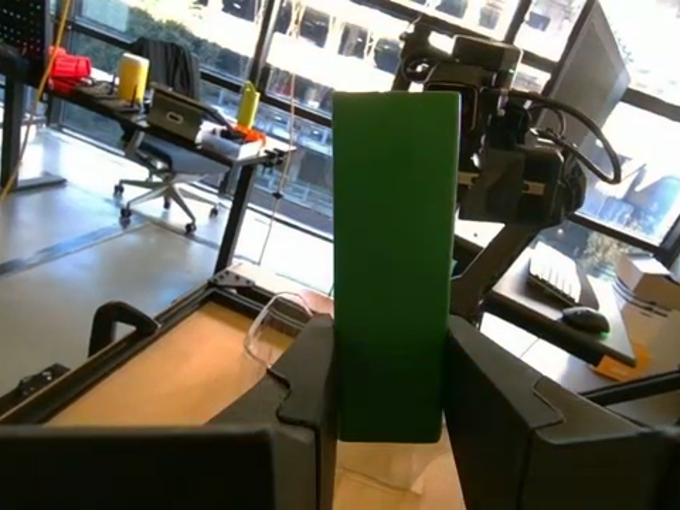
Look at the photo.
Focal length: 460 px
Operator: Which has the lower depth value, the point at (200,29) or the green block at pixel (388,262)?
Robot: the green block at pixel (388,262)
